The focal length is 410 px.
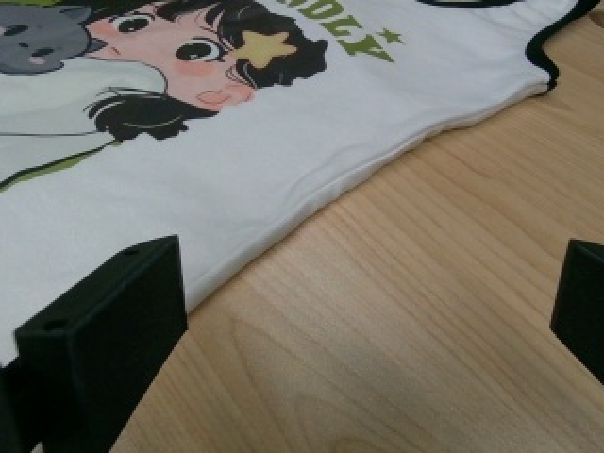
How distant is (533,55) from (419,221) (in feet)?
0.529

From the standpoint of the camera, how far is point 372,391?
11.8 centimetres

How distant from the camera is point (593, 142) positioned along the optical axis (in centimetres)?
20.7

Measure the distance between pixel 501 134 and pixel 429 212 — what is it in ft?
0.248

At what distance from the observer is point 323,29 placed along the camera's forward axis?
239 millimetres

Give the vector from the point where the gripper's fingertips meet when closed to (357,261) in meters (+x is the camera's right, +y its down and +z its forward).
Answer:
(0.004, 0.006, 0.035)

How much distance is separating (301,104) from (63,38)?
12.9 centimetres

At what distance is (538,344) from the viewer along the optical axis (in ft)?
0.429

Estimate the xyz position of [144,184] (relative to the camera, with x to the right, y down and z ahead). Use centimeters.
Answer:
(-5.9, -1.6, 15.9)

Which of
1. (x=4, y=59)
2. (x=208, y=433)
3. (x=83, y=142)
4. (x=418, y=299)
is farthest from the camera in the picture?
(x=4, y=59)

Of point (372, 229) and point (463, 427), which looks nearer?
point (463, 427)

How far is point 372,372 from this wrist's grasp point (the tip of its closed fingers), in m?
0.039

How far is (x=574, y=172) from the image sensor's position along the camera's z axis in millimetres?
190

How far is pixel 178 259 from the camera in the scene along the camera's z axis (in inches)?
3.48

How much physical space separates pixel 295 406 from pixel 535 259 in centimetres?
10.7

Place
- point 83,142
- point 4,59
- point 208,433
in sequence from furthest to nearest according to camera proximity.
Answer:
point 4,59 → point 83,142 → point 208,433

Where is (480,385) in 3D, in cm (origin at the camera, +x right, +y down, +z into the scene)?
(5.4, 4.9, 12.1)

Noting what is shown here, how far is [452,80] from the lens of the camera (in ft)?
0.730

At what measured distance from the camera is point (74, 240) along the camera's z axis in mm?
141

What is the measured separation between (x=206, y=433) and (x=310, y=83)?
0.163m

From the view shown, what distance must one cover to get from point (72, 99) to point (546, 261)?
8.30 inches

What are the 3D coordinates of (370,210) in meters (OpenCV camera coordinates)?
(0.028, -0.006, 0.163)

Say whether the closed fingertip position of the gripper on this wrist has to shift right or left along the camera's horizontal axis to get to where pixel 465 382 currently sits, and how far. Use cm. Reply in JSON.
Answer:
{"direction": "right", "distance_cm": 3.3}

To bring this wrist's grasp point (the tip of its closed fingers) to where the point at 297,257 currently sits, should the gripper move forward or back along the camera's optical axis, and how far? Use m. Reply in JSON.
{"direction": "forward", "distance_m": 0.034}

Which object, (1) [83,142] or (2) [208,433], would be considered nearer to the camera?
(2) [208,433]

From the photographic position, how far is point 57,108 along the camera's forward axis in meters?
0.183

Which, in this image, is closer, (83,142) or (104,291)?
(104,291)
